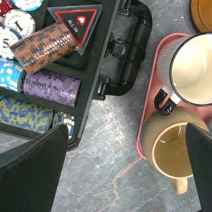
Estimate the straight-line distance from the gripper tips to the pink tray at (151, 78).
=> approximately 18.8 centimetres
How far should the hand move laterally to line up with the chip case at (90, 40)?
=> 4.8 centimetres left
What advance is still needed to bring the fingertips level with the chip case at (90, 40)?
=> approximately 16.0 centimetres
